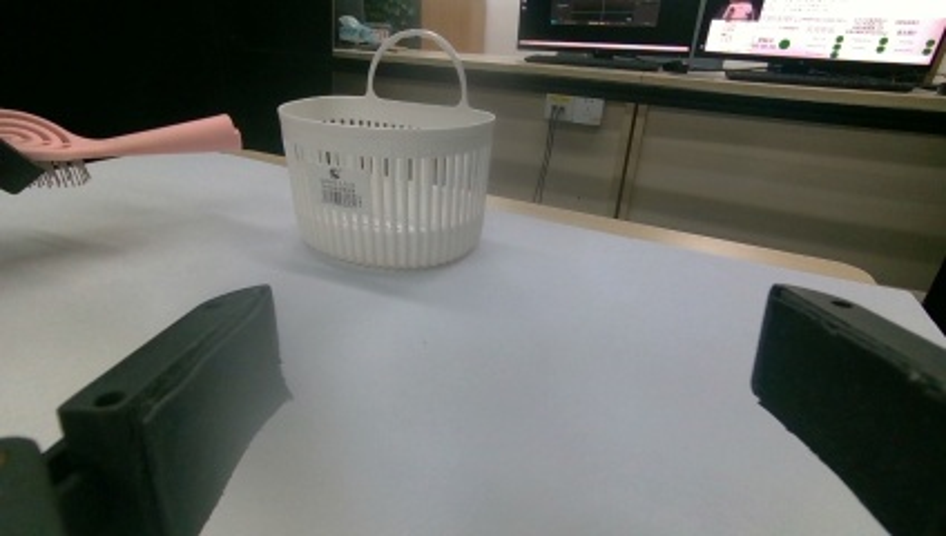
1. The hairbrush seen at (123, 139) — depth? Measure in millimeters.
~345 mm.
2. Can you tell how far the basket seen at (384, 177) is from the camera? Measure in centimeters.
~31.1 cm.
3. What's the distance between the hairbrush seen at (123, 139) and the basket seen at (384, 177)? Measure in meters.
~0.200 m.
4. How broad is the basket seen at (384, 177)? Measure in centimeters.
~14.4 cm.
